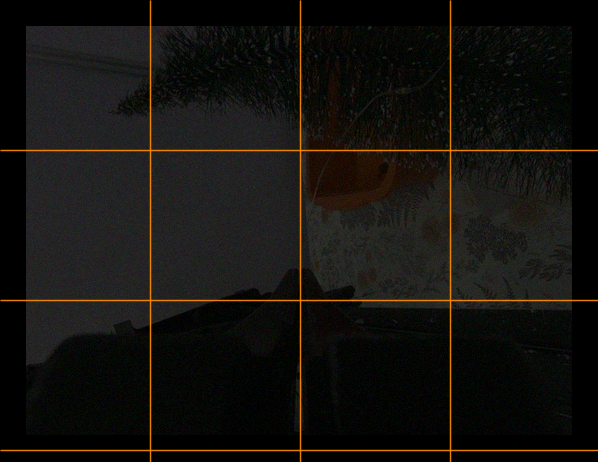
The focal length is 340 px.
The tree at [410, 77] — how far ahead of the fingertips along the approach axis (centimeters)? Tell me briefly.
Still 7.2 centimeters.
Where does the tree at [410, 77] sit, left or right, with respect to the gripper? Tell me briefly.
Going by the photo, right.
